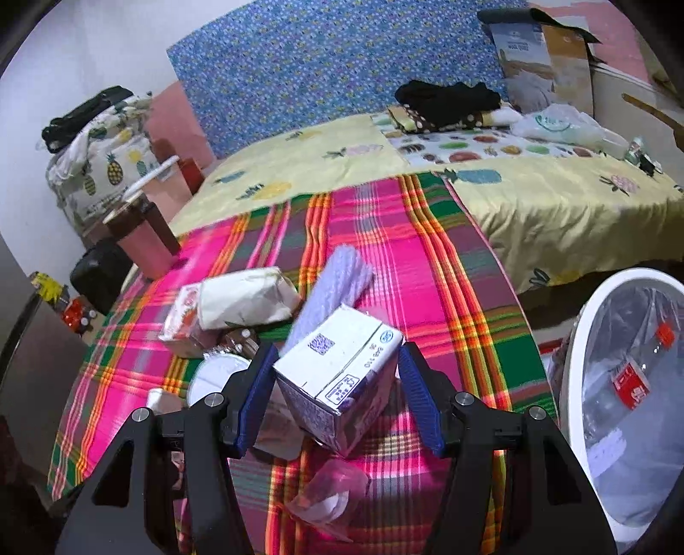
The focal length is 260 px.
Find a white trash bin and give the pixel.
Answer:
(573, 384)

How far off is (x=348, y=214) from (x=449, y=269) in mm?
157

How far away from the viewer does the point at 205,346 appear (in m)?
0.218

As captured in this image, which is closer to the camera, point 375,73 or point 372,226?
point 372,226

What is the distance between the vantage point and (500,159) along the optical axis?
52.2 cm

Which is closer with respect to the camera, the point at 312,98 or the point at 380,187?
the point at 380,187

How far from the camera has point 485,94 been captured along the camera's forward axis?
26.64 inches

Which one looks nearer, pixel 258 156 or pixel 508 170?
pixel 508 170

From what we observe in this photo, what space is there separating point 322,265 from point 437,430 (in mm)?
217

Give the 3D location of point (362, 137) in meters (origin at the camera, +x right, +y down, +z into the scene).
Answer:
(0.106, -0.557, 0.895)

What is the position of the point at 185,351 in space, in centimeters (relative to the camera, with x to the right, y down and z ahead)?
(-14.4, 6.6, 22.0)

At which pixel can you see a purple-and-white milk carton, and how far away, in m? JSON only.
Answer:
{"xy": [342, 375], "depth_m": 0.101}

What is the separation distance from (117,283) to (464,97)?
144.2 cm

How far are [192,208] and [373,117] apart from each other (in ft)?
2.865

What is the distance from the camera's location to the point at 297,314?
0.233 m

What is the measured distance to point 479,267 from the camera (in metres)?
0.212

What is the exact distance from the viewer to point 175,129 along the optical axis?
1121 millimetres

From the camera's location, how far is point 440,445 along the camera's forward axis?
6.1 cm

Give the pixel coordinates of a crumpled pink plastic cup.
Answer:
(328,495)

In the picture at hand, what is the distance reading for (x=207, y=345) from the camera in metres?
0.219
